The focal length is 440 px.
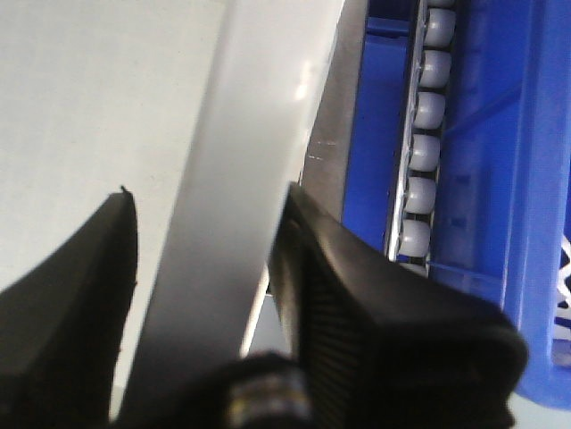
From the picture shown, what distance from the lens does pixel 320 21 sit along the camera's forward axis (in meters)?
0.077

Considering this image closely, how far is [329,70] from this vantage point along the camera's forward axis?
30.2 centimetres

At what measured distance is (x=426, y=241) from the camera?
34.1cm

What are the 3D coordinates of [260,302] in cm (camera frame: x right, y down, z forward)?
(-0.5, 2.0, 8.8)

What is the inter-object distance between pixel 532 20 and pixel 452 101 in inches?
5.01

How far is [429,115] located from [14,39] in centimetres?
29.5

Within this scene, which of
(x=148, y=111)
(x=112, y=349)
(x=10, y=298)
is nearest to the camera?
(x=10, y=298)

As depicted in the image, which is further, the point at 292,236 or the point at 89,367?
the point at 292,236

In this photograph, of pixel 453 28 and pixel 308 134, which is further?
pixel 453 28

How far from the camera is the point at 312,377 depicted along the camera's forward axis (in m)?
0.087

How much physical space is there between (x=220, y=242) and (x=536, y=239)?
0.491 ft

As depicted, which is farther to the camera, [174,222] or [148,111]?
[148,111]

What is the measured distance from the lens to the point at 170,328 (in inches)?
3.30

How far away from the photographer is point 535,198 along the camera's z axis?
0.183 m

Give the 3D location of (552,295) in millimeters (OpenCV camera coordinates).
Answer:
(107, 39, 179)

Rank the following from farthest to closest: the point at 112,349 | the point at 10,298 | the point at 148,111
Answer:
1. the point at 148,111
2. the point at 112,349
3. the point at 10,298

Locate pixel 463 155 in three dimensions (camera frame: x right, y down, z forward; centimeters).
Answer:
(11.9, -2.9, 29.8)

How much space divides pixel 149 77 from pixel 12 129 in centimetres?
9.2

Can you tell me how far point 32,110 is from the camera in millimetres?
282

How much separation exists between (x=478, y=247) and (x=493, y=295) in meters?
0.048

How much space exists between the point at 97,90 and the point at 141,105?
2.9 cm

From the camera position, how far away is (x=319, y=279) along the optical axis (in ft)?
0.272

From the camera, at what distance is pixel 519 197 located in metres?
0.189
